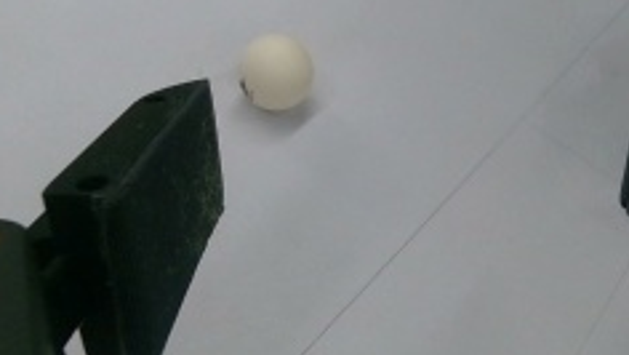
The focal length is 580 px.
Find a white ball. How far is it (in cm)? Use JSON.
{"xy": [278, 70], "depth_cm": 29.2}
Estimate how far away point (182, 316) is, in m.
0.24
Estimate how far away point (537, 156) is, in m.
0.33
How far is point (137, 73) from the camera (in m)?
0.32
